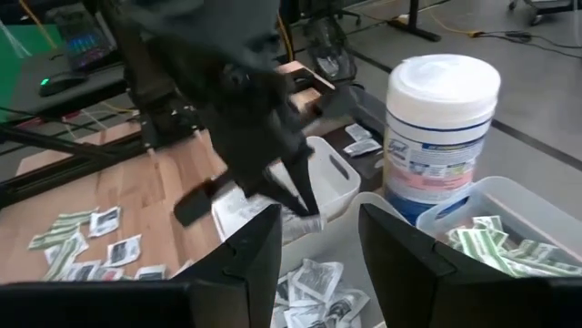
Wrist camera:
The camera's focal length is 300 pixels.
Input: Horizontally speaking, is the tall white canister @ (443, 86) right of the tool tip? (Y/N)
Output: Y
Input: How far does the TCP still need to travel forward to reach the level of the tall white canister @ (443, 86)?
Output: 0.195 metres
